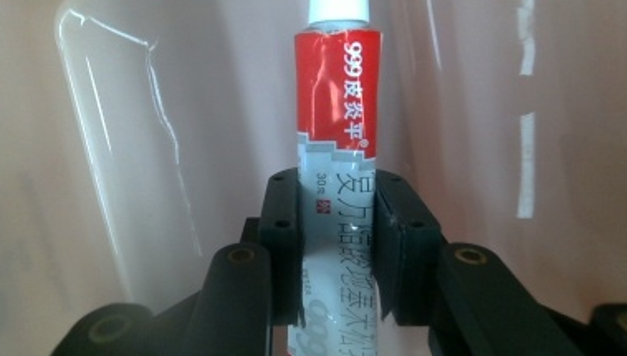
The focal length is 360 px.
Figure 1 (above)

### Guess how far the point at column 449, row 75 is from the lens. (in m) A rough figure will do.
0.15m.

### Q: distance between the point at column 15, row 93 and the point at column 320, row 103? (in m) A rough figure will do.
0.12m.

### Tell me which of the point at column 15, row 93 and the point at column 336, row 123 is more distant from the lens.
The point at column 15, row 93.

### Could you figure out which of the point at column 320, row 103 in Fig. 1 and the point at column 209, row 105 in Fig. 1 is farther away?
The point at column 209, row 105 in Fig. 1.

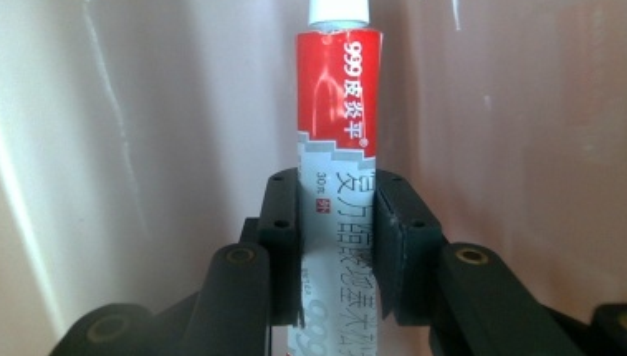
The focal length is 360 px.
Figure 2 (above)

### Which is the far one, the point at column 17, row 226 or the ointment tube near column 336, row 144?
The point at column 17, row 226.

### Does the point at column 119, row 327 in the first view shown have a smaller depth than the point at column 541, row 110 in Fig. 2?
Yes.

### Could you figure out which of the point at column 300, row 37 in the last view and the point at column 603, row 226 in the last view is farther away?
The point at column 603, row 226 in the last view.

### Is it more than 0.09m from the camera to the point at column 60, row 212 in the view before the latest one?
Yes.

